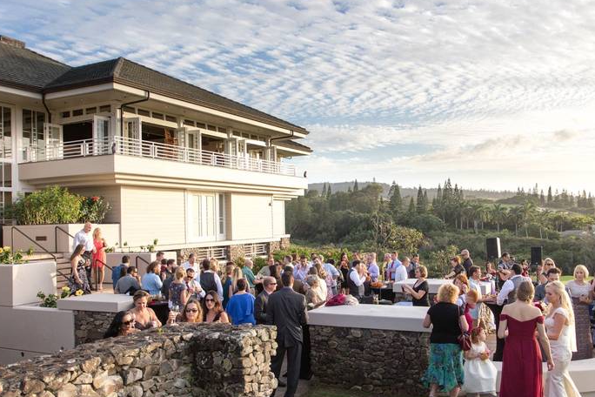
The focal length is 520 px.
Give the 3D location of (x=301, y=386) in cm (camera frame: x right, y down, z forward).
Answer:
(7, 321, 893)

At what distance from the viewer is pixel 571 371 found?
299 inches

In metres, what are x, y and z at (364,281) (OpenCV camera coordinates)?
(1.88, 2.31, 14.45)

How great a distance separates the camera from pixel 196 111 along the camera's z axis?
24600 mm

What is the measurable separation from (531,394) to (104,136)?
1953cm

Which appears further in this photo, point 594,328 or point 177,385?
point 594,328

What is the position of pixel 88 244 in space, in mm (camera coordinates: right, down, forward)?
(-5348, 1182, 13893)

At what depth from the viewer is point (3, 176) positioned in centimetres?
2024

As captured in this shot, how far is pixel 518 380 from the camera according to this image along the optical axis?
6091 millimetres

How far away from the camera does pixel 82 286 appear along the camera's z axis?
12785mm

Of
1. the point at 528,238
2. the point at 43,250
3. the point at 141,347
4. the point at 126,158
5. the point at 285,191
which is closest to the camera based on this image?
the point at 141,347

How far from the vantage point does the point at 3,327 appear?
12120mm

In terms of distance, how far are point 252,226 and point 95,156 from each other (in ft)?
33.5

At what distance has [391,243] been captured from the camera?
46050 mm

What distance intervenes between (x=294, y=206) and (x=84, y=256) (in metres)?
64.7

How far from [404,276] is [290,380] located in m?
8.04

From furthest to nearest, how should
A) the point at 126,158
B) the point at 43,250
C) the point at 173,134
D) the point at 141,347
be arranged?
the point at 173,134 → the point at 126,158 → the point at 43,250 → the point at 141,347

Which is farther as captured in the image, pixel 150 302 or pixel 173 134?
pixel 173 134

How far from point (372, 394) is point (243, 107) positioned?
22631mm

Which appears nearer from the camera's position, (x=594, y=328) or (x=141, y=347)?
(x=141, y=347)

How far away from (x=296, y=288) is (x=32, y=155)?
52.1ft

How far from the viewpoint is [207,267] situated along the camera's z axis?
36.4 ft

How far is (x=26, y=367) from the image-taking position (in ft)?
17.3
